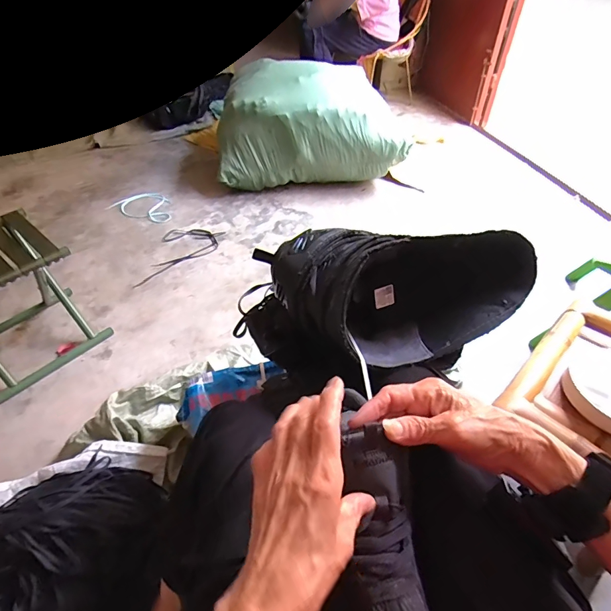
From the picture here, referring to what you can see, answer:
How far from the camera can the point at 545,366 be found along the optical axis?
715 mm

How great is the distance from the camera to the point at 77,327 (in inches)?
44.32

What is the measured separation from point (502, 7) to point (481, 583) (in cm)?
229.9

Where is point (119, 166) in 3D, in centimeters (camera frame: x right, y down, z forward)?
(-89.4, -67.1, 190.5)

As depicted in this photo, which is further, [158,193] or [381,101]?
[158,193]

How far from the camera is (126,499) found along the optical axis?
69.7 cm

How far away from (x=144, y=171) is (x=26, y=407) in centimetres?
128.5

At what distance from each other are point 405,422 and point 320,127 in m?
1.364

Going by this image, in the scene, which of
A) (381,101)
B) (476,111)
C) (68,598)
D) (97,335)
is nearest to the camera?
(68,598)

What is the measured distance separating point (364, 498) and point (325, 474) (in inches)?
2.75

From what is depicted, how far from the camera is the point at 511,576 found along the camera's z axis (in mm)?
324

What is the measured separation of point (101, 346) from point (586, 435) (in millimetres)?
1107

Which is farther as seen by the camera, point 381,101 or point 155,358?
point 381,101

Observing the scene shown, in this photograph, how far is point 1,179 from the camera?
180.0 cm

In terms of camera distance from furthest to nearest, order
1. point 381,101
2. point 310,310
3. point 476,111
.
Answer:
point 476,111, point 381,101, point 310,310

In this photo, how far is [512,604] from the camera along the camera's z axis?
12.26 inches

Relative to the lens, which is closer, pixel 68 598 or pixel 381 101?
pixel 68 598

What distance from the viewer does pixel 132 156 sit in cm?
198.2

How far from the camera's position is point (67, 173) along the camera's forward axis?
180.7cm

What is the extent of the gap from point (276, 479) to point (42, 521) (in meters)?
0.595

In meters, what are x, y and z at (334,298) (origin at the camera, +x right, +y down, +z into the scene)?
(0.032, -0.008, 0.431)

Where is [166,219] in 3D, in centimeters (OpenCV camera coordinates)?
(-54.1, -33.7, 154.2)

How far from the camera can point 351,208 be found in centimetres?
162.5
